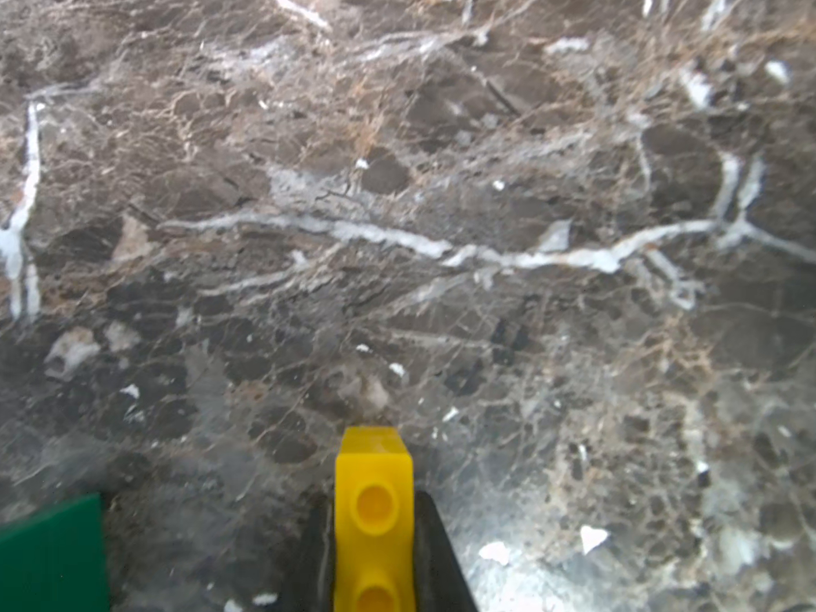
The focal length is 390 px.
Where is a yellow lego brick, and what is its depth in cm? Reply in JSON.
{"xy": [372, 600], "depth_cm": 6.8}
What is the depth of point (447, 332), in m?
0.122
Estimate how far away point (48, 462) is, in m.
0.115
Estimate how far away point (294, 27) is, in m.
0.142
